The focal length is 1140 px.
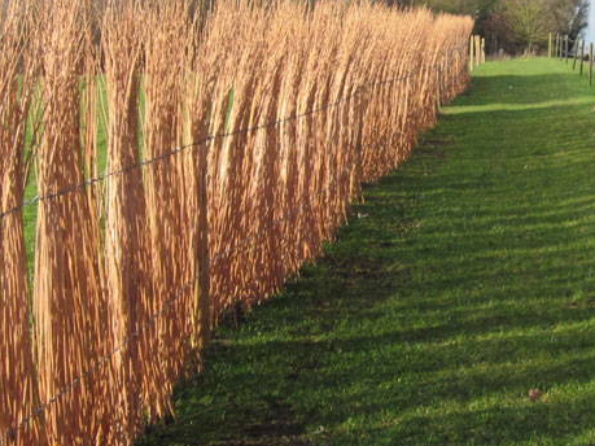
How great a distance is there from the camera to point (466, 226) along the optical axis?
6.96 meters

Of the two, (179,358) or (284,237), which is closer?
(179,358)

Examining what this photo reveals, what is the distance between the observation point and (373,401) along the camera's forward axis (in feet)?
12.6

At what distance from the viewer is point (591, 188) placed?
27.5ft

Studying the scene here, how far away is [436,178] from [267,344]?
4932 millimetres

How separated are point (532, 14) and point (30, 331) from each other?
40844 millimetres

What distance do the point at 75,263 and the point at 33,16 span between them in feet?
2.08

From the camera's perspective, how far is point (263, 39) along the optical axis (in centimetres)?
512

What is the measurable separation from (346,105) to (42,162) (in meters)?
4.38

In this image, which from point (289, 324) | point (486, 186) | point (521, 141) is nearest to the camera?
point (289, 324)

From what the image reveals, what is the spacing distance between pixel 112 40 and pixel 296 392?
1.33m

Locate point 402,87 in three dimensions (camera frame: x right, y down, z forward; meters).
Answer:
(0.91, -1.18, 9.89)

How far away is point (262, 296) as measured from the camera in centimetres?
510

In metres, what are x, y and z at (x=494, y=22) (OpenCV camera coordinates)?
(7.51, -7.68, 43.06)

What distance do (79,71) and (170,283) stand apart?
0.92 meters

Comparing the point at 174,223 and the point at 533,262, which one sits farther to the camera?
the point at 533,262

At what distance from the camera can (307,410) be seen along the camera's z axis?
149 inches

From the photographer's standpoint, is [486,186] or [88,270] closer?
[88,270]

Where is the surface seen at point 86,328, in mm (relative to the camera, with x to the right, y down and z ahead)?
(-547, 277, 3102)

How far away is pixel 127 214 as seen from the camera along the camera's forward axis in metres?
3.41

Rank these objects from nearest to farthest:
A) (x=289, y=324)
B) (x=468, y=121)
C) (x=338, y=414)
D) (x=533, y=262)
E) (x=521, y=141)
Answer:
(x=338, y=414) → (x=289, y=324) → (x=533, y=262) → (x=521, y=141) → (x=468, y=121)

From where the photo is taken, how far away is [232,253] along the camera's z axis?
4665 millimetres

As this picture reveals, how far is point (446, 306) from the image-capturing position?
5.01m
